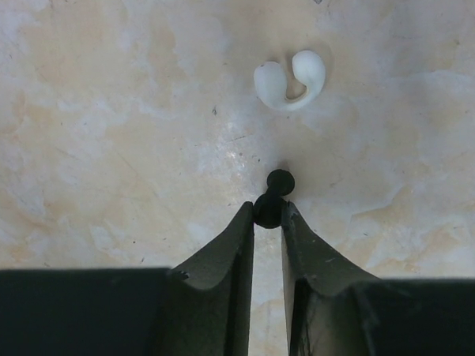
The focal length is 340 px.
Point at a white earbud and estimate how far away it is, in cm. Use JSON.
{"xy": [271, 81], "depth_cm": 13.1}
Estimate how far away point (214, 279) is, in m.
0.07
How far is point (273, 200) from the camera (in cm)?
14.8
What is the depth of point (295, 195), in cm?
15.9
